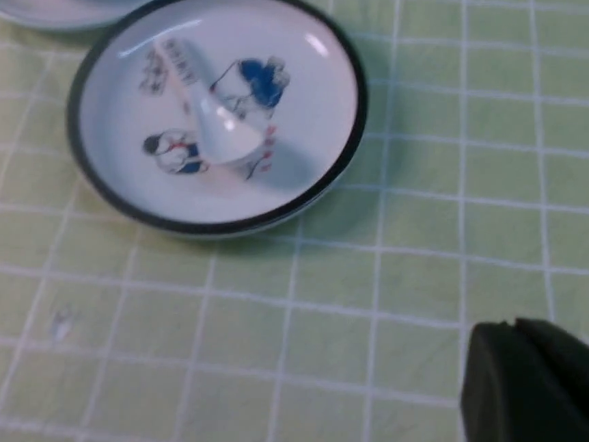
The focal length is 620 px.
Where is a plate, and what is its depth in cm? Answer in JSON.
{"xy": [279, 66], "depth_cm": 41.7}
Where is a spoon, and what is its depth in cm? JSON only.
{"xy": [227, 138], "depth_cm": 37.2}
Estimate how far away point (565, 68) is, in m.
0.415
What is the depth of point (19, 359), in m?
0.334
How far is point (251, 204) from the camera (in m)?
0.367
